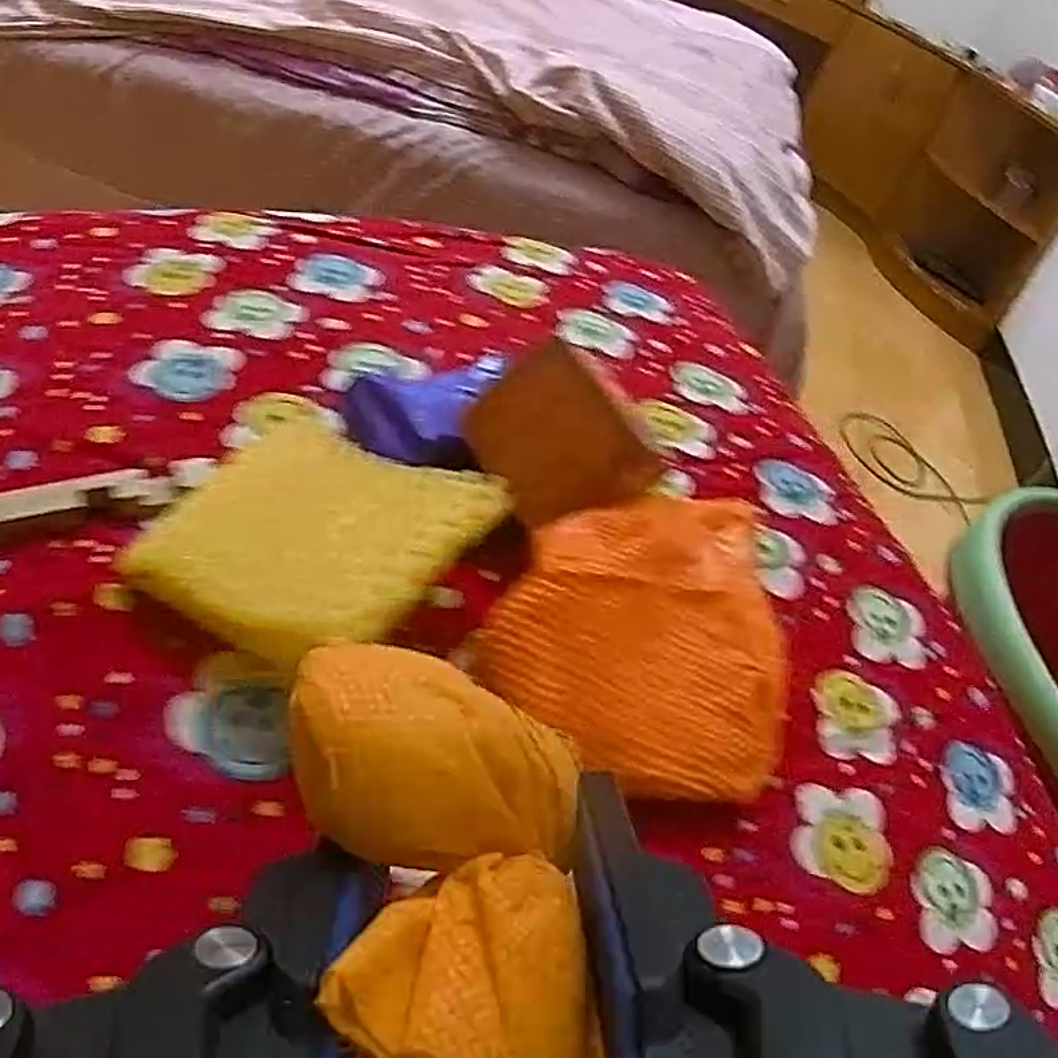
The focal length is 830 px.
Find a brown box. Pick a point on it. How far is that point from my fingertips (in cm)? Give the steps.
Where the fingertips would meet: at (489, 796), depth ≈ 13.1 cm
Brown box: at (561, 433), depth ≈ 24.1 cm
Forward = object depth − fingertip depth = 24.1 − 13.1 = 11.0 cm
Right of the fingertips ≈ 2.1 cm
Down from the fingertips ≈ -7.8 cm
Distance = √(forward² + right² + down²) = √(11.0² + 2.1² + (-7.8)²) = 13.6 cm
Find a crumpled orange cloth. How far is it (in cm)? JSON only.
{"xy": [447, 768], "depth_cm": 9.4}
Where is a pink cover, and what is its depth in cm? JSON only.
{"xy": [300, 30], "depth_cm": 83.9}
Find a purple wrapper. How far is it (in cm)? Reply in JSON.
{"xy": [407, 412], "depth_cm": 26.1}
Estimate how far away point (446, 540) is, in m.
0.214
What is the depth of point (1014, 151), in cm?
201.4
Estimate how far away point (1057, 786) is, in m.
0.274
